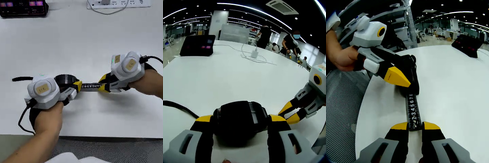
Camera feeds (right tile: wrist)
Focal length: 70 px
distance camera the case at (408,76)
(a) 6.1 in
(b) 8.9 in

(a) 6.1 in

Which has the lower depth value, the point at (457,127) or the point at (466,97)?
(a) the point at (466,97)
(b) the point at (457,127)

(b) the point at (457,127)

how far away is the blade at (411,108) from the camera in this shot
(a) 9.1 in
(b) 2.8 in
(c) 1.5 in
(d) 5.1 in

(d) 5.1 in

Estimate how far the blade at (411,108) lies from the point at (422,40) in the physical scene.
(a) 232.1 in
(b) 146.4 in
(c) 368.2 in

(b) 146.4 in

